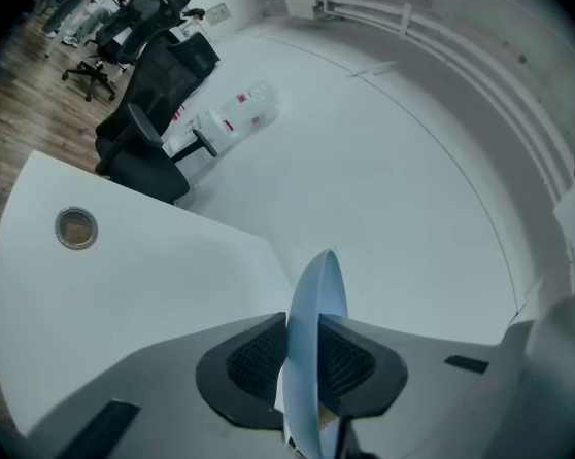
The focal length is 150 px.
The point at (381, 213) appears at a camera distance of 0.79 meters.
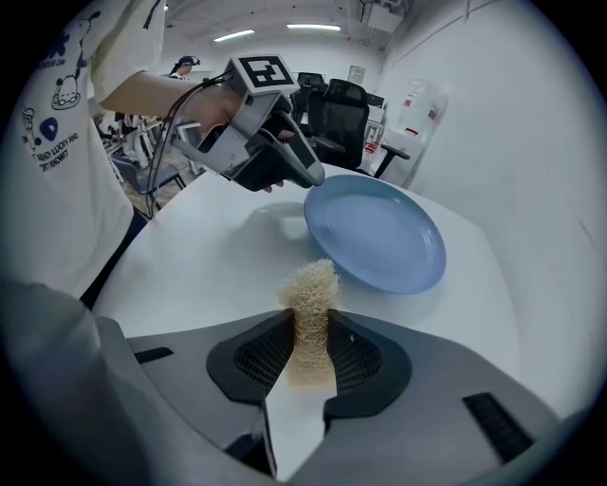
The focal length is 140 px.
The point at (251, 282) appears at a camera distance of 0.16 meters.
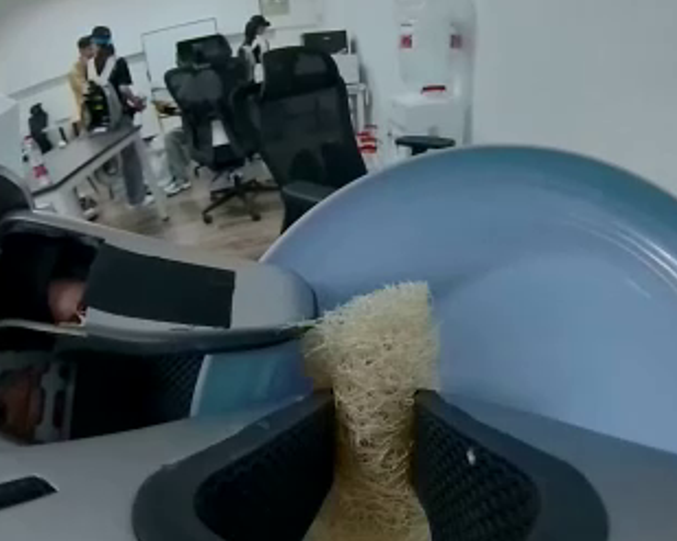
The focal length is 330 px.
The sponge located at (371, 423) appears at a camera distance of 0.10 meters.
